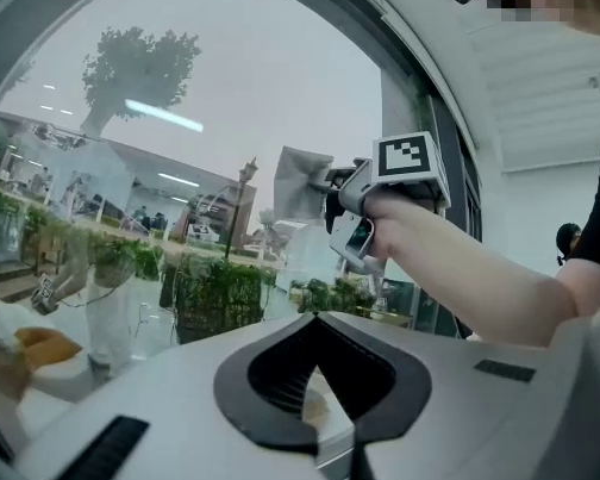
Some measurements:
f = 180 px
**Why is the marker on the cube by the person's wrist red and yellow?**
It isn't, the marker on that cube is black and white.

**closer one? the spot at (x=320, y=85) / the spot at (x=232, y=197)**
the spot at (x=232, y=197)

**Is the cloth at pixel (x=299, y=174) in front of the spot at (x=231, y=139), as seen from the camera? Yes or no?**
yes

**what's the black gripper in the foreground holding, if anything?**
nothing visible

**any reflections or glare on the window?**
Yes, ceiling lights and parts of the room are reflected in the glass.

**Estimate the distance from the camera to the spot at (x=441, y=123).**
approx. 33.9 inches

